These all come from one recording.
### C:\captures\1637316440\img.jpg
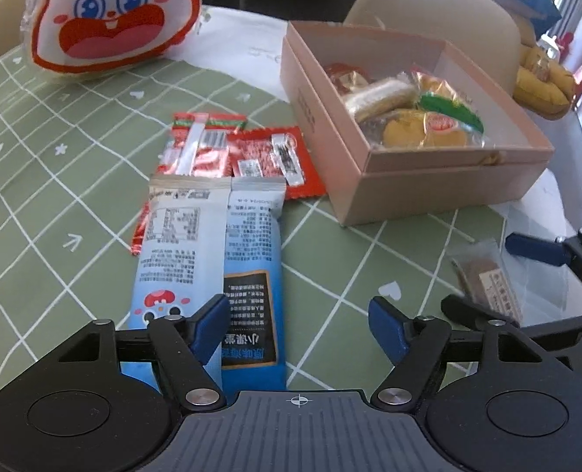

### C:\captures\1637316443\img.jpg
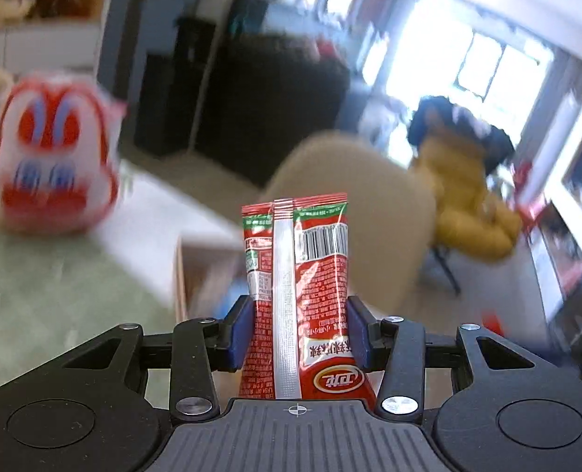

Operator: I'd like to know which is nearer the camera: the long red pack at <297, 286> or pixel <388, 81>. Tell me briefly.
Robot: Looks like the long red pack at <297, 286>.
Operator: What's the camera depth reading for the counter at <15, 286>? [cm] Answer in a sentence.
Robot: I'd estimate 31.6cm.
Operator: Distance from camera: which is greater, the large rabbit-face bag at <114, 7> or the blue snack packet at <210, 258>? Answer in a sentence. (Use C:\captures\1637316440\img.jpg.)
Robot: That would be the large rabbit-face bag.
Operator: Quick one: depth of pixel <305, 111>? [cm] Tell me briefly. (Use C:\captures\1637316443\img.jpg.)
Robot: Somewhere near 200.0cm.
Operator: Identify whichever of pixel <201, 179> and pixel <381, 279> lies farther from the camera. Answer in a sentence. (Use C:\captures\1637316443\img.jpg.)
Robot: My answer is pixel <201, 179>.
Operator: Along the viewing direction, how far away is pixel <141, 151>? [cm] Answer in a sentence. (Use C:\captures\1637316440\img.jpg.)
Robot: I'd say 24.2cm.
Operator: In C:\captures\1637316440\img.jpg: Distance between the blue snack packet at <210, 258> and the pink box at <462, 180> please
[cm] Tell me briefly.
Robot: Estimated: 17.7cm.
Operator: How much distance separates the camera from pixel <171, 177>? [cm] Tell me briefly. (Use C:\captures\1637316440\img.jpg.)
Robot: Close to 21.0cm.
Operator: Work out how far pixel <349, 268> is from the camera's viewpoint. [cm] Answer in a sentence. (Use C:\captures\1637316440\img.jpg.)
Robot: It's about 20.3cm away.
